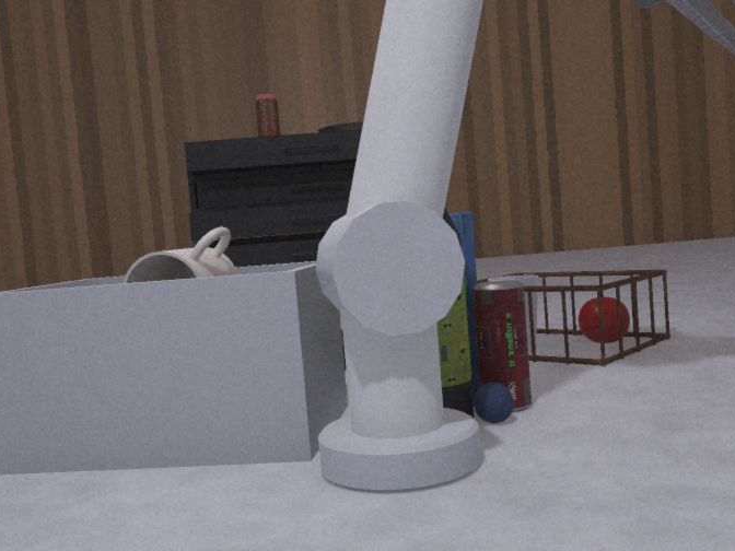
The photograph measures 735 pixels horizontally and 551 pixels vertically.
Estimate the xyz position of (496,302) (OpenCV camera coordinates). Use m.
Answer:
(0.132, 0.027, 0.757)

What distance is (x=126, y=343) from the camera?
0.677 meters

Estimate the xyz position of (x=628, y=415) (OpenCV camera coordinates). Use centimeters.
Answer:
(25.4, 13.7, 71.8)

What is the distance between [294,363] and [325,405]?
0.321ft

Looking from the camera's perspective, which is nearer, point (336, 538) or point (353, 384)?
point (336, 538)

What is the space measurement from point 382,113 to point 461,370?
283mm

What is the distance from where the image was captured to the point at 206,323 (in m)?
0.665

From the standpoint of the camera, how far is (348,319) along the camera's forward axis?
59.9cm

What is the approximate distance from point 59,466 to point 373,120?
1.412 ft

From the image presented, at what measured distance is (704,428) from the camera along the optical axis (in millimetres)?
659

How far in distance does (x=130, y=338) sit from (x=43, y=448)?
0.450 feet

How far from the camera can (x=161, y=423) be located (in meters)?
0.678

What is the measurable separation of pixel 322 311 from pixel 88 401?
0.235 meters

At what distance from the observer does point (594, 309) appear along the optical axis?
1.100 m

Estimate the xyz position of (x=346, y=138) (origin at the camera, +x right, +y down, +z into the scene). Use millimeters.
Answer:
(-58, -374, 2026)

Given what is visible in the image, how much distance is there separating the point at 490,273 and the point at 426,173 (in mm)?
2239

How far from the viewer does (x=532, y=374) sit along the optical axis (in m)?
0.945

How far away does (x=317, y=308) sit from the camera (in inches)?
28.95

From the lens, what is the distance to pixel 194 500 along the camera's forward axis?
0.587m
